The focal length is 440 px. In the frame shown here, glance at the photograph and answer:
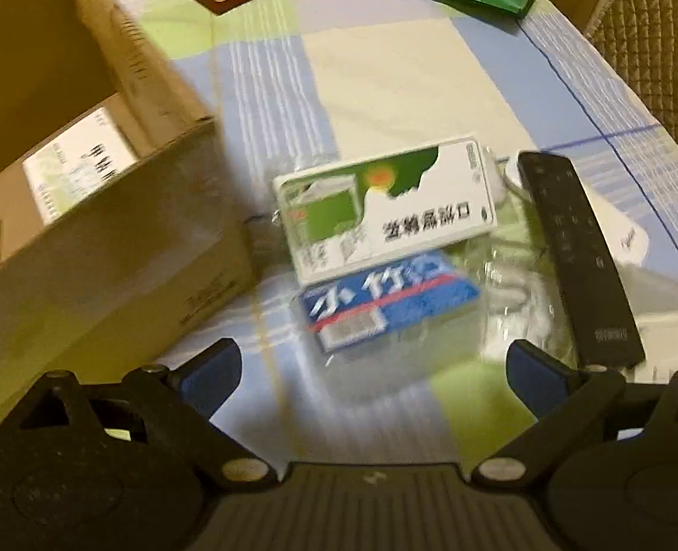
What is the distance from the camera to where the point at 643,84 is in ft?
2.112

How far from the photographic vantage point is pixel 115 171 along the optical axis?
241mm

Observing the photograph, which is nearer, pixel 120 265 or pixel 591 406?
pixel 591 406

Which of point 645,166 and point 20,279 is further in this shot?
point 645,166

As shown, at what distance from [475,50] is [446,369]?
0.918 ft

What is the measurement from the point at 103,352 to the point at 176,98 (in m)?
0.115

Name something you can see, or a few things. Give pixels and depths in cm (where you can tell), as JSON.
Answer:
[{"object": "blue flat packet", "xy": [389, 305], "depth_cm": 19.4}, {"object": "green-and-white medicine box", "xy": [384, 213], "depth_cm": 21.9}, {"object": "brown cardboard box", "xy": [87, 192]}]

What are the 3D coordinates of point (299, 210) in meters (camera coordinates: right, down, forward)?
(-0.019, -0.031, 0.212)

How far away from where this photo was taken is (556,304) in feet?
0.721

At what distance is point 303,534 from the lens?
0.050 metres

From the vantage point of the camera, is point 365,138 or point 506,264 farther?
point 365,138

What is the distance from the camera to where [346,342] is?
0.588ft

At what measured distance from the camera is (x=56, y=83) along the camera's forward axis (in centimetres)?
25.2

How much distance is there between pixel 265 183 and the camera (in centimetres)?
27.0

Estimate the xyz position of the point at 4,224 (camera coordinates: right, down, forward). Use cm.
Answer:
(-24.5, -3.0, 24.9)

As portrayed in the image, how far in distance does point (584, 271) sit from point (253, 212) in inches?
7.52

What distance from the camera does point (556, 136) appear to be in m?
0.301
